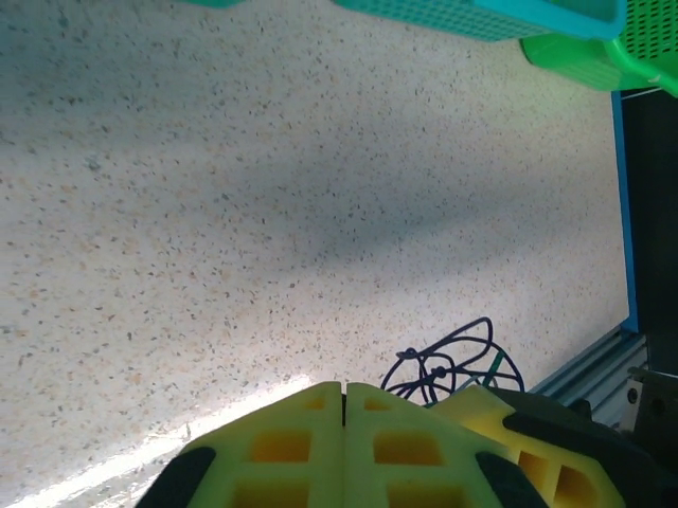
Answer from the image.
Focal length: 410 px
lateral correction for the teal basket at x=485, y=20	right
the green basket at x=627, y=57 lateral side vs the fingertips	right
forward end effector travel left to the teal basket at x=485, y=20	29.8 cm
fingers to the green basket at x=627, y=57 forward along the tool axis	34.3 cm
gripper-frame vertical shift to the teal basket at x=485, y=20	9.0 cm up
